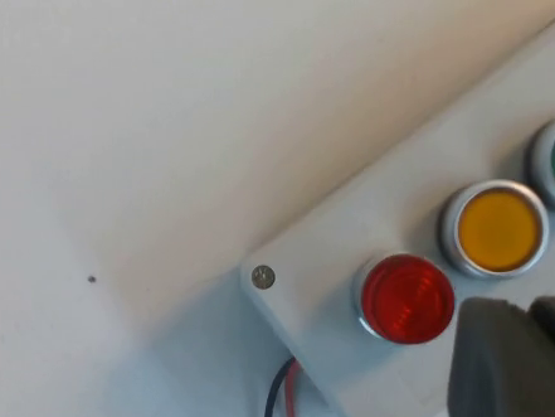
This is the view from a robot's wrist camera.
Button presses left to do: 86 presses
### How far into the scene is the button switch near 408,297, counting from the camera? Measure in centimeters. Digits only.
22.0

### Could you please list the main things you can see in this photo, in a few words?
Control box, round buttons, screw, wires, dark gripper

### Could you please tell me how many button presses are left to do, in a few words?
86 presses

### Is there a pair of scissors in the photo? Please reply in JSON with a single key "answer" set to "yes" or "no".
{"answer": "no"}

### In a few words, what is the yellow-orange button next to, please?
Between the red and green buttons

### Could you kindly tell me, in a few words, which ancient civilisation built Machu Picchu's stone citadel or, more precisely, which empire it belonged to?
The Inca Empire

